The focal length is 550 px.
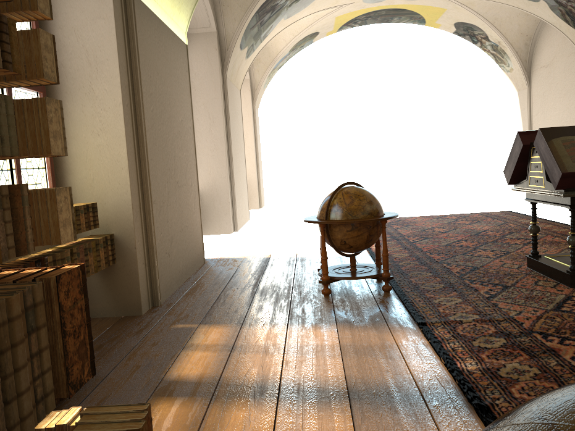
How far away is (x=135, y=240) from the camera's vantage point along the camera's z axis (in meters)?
6.65

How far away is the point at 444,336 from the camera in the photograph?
16.8 feet

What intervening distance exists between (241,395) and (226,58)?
11763mm

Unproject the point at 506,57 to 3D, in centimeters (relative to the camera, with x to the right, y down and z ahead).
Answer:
(891, -641, 2220)

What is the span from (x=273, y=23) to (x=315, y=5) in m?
2.12

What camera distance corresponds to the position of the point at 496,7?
64.9ft

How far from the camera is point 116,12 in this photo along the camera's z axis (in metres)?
6.48

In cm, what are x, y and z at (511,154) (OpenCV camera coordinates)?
(314, -85, 766)

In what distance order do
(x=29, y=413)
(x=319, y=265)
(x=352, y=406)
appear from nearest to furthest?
1. (x=29, y=413)
2. (x=352, y=406)
3. (x=319, y=265)

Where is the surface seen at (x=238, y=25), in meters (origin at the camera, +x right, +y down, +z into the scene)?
(-1.25, -4.89, 14.12)

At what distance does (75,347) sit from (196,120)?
1217 centimetres

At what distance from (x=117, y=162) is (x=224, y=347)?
2710mm

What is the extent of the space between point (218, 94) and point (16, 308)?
12.6 metres

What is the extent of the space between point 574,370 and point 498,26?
19432mm

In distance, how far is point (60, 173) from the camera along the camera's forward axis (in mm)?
6608

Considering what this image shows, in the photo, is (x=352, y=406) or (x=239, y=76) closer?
(x=352, y=406)

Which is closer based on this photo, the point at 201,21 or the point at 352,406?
the point at 352,406

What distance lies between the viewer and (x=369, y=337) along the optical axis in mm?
5311

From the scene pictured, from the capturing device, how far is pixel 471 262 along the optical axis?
8.54 metres

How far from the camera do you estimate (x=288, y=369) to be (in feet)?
15.2

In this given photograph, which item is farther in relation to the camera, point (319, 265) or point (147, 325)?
point (319, 265)

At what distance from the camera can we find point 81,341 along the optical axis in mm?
2704

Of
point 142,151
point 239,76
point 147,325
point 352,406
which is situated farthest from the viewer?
point 239,76
